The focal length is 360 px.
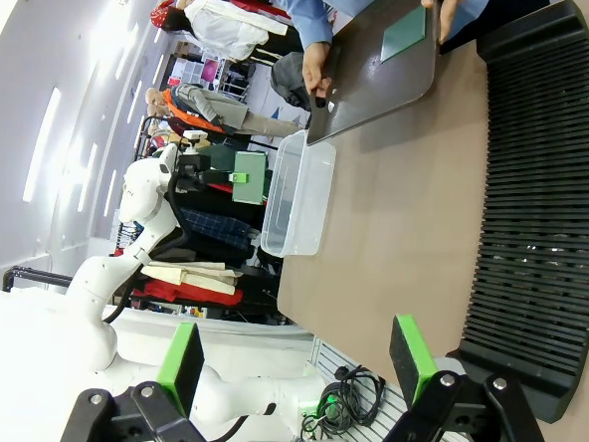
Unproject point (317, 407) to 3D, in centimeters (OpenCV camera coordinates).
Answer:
(6.6, 51.7, 90.1)

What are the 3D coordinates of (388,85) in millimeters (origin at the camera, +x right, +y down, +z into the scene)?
(157, -226, 555)

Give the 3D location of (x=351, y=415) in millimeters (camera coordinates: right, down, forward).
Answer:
(146, 490, 806)

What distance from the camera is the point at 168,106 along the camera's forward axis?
3291 millimetres

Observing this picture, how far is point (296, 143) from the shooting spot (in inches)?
38.66

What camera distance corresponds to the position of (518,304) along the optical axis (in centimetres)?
35.1

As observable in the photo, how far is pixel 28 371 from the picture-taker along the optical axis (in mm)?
1492

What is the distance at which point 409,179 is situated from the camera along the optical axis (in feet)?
2.058

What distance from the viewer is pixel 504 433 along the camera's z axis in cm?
7.1

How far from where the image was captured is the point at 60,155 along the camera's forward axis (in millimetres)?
3505

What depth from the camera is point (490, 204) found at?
1.387 ft

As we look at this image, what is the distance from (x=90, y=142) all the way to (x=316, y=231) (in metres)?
5.135

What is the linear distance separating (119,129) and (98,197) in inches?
57.97

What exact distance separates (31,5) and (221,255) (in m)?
2.362

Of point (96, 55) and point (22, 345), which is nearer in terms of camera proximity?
point (22, 345)

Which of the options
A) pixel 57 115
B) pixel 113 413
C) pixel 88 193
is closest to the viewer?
pixel 113 413

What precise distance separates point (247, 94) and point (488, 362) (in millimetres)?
7007

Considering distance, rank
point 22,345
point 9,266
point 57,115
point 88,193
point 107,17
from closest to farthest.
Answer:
point 22,345 < point 9,266 < point 57,115 < point 107,17 < point 88,193

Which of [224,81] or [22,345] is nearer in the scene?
[22,345]

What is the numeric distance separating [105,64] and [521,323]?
5.522 metres

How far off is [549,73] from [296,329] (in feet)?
7.504

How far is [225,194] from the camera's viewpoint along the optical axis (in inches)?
78.25

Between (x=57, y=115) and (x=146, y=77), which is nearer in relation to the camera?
(x=57, y=115)
